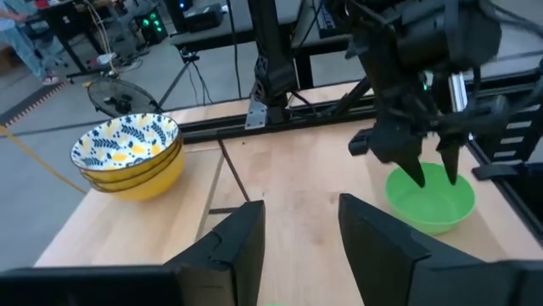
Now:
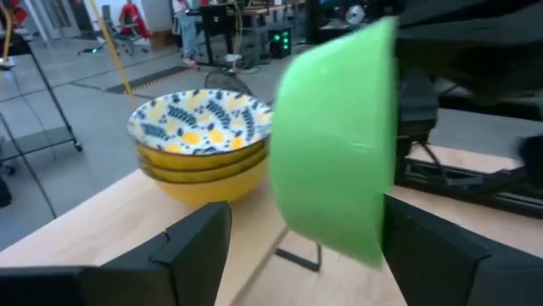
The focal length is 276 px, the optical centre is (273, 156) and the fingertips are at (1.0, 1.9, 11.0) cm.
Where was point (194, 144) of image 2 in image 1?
[124, 161]
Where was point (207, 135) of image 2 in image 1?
[130, 151]
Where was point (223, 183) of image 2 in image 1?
[160, 176]
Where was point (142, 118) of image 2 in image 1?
[79, 155]
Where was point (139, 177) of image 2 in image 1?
[96, 196]
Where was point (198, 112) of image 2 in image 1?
[116, 137]
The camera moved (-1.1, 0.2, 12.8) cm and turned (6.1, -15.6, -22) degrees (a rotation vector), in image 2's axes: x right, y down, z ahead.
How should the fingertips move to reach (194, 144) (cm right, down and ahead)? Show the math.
Match in image 1: (124, 161)
Lens distortion: small, but the point shifts too little to triangulate reliably
Depth by eye ≈ 27.1 cm
Right of the camera = (x - centre x) * depth / focal length = (194 - 273) * 27.1 / 276 = -7.8 cm
Down from the camera = (y - centre y) * depth / focal length = (144 - 156) * 27.1 / 276 = -1.2 cm
Offset = (right, down, depth) - fingertips = (-7.8, -1.2, 27.1) - (1.0, 1.9, 11.0) = (-8.8, -3.1, 16.1) cm
If I closed now, would that point be between the fingertips? no
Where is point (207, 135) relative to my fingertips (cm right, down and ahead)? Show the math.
Match in image 1: (130, 151)
Lens distortion: small
Corrected for the turn = (130, 151) rotated by (-6.1, 15.6, 22) degrees = (220, 144)
Shift in x = 220 - 207 = 13 px
Pixels from centre = 220 - 273 = -53 px
Depth = (focal length * move right - pixels from centre * move ahead) / shift = (276 * (-1.1) - (-53) * 12.8) / 13 = (-303.6 - (-678.4)) / 13 = 374.8 / 13 = 28.8 cm
Right of the camera = (x - centre x) * depth / focal length = (207 - 273) * 28.8 / 276 = -6.9 cm
Down from the camera = (y - centre y) * depth / focal length = (135 - 156) * 28.8 / 276 = -2.2 cm
Offset = (right, down, depth) - fingertips = (-6.9, -2.2, 28.8) - (1.0, 1.9, 11.0) = (-7.9, -4.1, 17.8) cm
If I closed now, would that point be between the fingertips? no
